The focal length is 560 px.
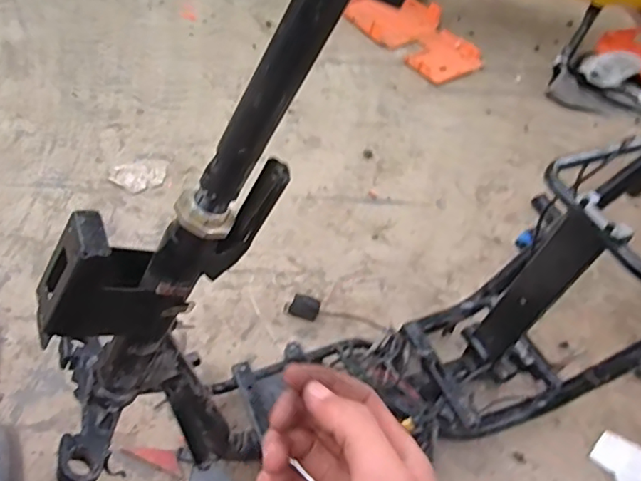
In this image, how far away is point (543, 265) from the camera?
0.791 metres

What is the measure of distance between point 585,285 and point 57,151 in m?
1.116

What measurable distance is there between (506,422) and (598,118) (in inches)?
36.68

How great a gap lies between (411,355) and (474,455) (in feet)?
0.592

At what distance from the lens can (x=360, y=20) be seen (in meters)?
1.607

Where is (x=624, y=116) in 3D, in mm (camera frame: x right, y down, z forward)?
(741, -311, 1538)

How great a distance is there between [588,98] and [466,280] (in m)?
0.708

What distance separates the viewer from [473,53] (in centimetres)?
159.7

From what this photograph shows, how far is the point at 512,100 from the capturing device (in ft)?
4.897

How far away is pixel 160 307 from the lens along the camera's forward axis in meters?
0.430

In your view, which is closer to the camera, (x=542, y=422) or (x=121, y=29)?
(x=542, y=422)

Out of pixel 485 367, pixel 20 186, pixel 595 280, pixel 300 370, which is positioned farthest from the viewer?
pixel 595 280

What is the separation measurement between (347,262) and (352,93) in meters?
0.514

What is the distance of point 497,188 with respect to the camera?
131.0cm

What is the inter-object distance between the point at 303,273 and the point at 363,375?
0.758 feet

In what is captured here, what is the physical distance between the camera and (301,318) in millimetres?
1006

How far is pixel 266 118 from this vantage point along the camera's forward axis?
34.8cm

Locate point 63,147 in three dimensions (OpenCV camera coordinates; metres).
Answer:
(-0.559, -0.202, 1.129)

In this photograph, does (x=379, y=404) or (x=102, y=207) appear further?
(x=102, y=207)

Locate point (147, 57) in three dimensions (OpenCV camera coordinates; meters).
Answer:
(-0.446, -0.466, 1.359)

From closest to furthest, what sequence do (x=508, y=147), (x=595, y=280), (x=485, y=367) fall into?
(x=485, y=367)
(x=595, y=280)
(x=508, y=147)

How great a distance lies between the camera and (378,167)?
128.1cm

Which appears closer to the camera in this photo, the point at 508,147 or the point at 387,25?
the point at 508,147
